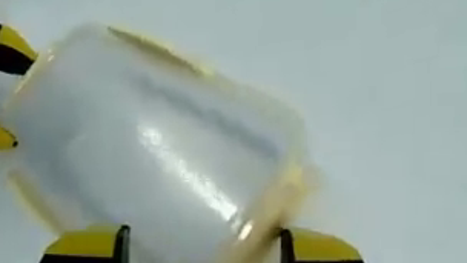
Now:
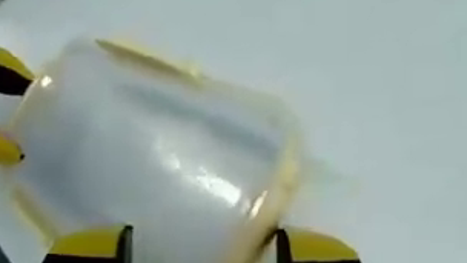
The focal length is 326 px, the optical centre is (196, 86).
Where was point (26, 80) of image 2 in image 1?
moved
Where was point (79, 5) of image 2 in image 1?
[34, 9]
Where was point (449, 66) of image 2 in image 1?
[329, 146]
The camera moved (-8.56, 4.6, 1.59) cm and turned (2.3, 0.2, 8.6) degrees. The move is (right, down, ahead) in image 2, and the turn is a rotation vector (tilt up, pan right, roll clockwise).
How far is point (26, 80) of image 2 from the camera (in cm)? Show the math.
In image 1: it moved, so can't triangulate
Depth ≈ 21.0 cm
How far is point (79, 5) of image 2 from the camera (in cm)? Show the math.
In image 1: (34, 9)
Lens distortion: too large to triangulate
Depth ≈ 37.5 cm
